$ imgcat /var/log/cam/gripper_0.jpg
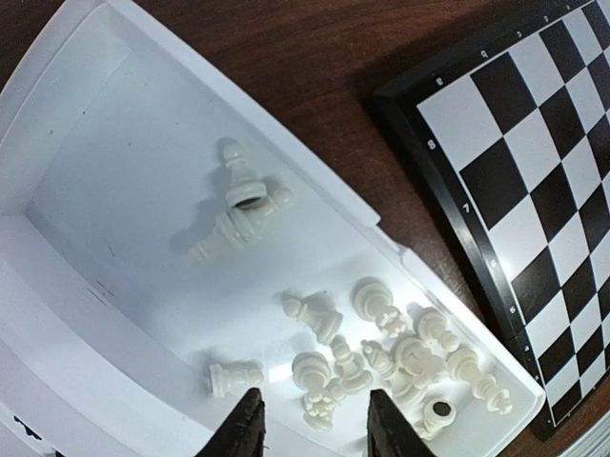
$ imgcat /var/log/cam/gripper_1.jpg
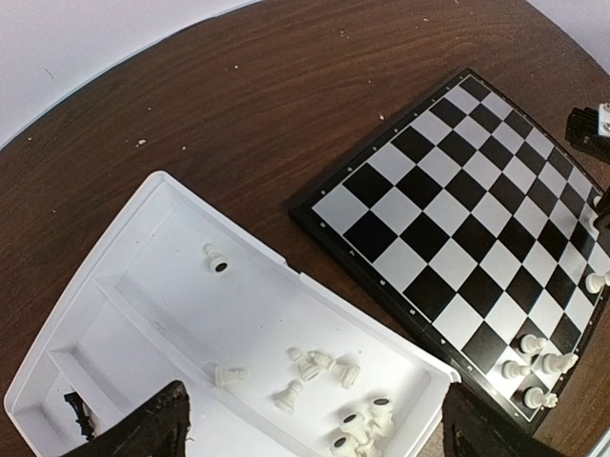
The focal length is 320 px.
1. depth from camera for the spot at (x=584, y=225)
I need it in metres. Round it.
0.25 m
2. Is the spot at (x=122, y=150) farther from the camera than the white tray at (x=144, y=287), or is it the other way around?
the spot at (x=122, y=150)
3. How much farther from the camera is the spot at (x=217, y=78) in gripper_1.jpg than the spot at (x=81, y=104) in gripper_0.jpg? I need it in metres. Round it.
0.22 m
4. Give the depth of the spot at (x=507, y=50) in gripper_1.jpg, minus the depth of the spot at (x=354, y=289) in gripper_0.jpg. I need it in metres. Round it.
0.22 m
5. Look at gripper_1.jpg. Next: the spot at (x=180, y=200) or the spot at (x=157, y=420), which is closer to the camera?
the spot at (x=157, y=420)
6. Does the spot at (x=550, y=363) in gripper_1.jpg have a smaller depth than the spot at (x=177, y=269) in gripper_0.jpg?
no
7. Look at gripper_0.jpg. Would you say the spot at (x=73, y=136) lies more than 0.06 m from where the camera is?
yes
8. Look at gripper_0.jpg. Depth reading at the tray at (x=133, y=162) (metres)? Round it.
0.12 m
